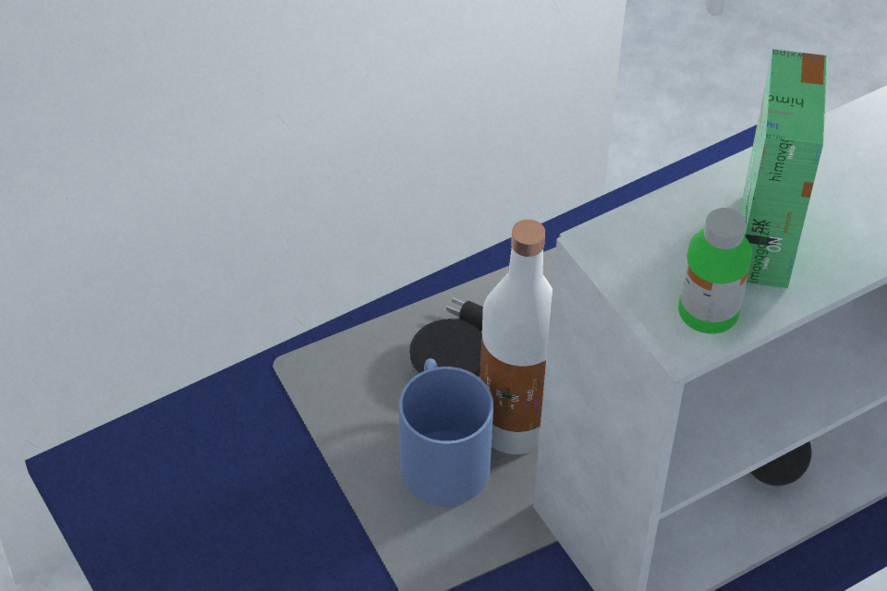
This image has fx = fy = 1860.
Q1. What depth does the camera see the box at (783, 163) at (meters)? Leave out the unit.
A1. 1.38

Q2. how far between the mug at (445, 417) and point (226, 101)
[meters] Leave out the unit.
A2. 0.49

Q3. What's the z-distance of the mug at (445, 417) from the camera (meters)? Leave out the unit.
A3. 1.87

